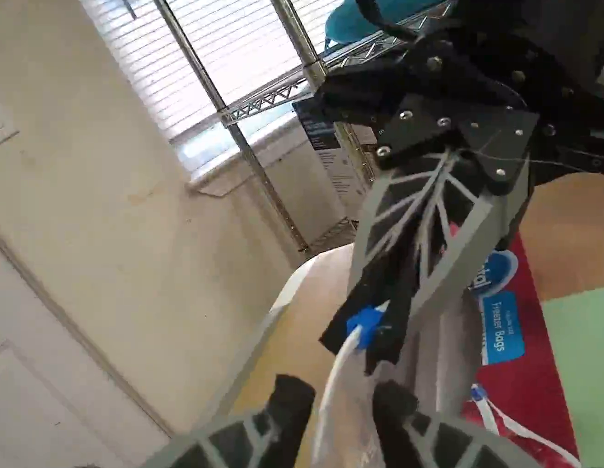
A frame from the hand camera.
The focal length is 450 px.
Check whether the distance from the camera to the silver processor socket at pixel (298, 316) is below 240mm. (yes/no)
I can't spot any silver processor socket.
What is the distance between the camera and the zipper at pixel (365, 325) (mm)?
The z-distance from the camera to the zipper at pixel (365, 325) is 129mm.
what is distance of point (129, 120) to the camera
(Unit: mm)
Point (129, 120) sits 1003mm from the camera.
